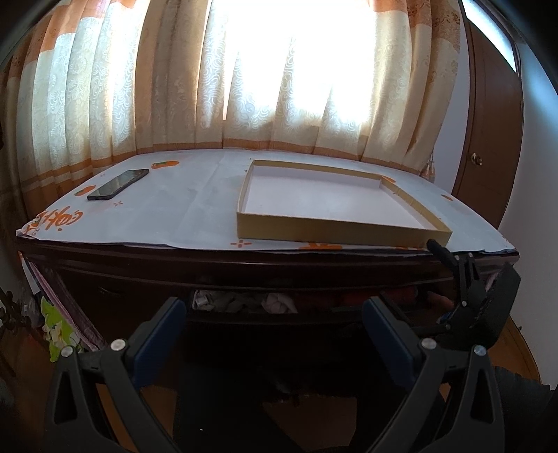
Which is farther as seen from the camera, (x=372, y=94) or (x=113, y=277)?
(x=372, y=94)

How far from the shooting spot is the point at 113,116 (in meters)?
0.46

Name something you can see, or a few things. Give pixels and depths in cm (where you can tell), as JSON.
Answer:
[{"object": "shallow cardboard box lid", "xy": [335, 209], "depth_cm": 28.1}, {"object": "wooden door", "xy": [488, 139]}, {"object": "black phone", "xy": [119, 184], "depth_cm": 31.2}, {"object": "dark wooden dresser", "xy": [140, 268], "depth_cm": 19.0}]

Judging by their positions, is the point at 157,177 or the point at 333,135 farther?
the point at 333,135

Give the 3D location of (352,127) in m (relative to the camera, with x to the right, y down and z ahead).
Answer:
(0.254, -0.350, 0.575)

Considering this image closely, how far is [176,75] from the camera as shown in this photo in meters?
0.44

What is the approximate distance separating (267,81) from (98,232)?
56.6 centimetres

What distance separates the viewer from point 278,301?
22.8 centimetres

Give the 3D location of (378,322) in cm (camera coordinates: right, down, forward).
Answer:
(4.6, 3.6, 7.9)

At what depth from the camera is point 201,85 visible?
468 mm

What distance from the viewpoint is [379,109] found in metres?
0.53

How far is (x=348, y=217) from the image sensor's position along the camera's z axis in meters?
0.26

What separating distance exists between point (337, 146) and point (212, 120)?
0.40 meters

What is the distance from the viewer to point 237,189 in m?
0.31

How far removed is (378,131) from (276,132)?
341mm

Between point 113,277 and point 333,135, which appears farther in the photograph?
point 333,135

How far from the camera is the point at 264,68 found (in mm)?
462

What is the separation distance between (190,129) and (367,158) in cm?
58.4
